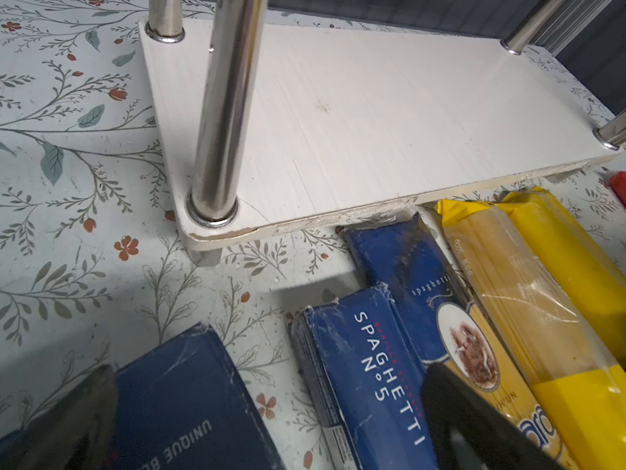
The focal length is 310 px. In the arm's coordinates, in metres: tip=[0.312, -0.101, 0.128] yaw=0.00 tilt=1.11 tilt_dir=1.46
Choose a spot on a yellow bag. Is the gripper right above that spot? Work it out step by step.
Yellow bag: at (618, 442)
Going straight down, the gripper lands at: (244, 399)
Gap right in the image ≈ 0.258 m
Gap up in the image ≈ -0.015 m
Image right, in the arm's axes = (cos(yaw), sin(yaw)) = (cos(0.00), sin(0.00)) = (1.000, 0.000)
Image up, in the arm's axes = (-sin(yaw), cos(yaw)) = (0.000, 1.000)
Move = gap right × image right + gap up × image up = 0.258 × (1.000, 0.000) + (-0.015) × (0.000, 1.000) = (0.258, -0.015) m
New position = tip + move = (0.312, -0.101) + (0.258, -0.015) = (0.570, -0.116) m
Length of the move = √(0.258² + (-0.015)²) = 0.258 m
Lined up (within 0.02 m)? 0.258 ≥ 0.02, so no
